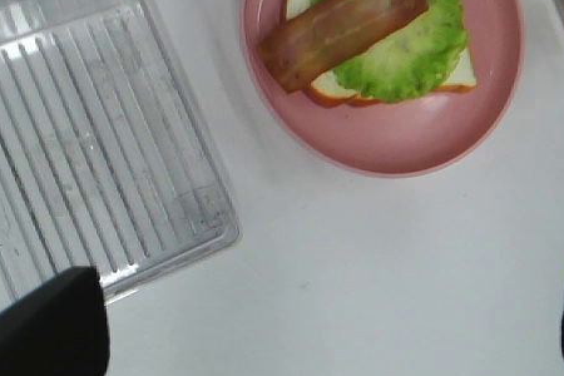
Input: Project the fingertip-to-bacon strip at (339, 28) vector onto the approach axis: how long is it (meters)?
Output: 0.32 m.
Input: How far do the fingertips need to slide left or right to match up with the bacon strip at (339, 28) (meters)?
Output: Right: 0.01 m.
